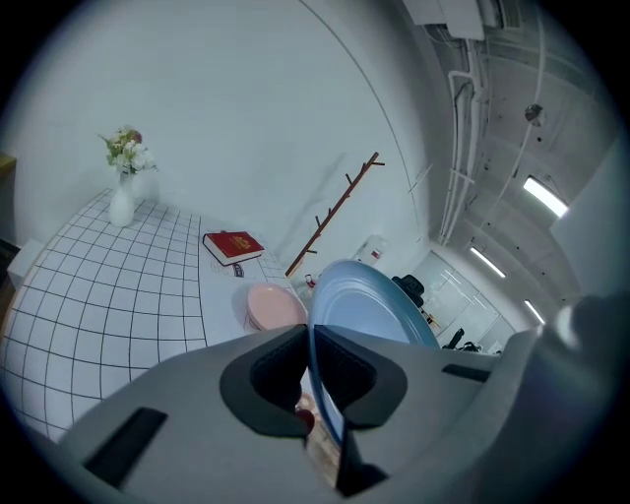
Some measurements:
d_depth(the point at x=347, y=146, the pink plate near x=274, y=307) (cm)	40.1
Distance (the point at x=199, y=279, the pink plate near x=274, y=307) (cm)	28.5
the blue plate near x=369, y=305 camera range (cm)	17.5
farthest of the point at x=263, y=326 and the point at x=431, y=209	point at x=431, y=209
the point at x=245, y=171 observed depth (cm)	72.2
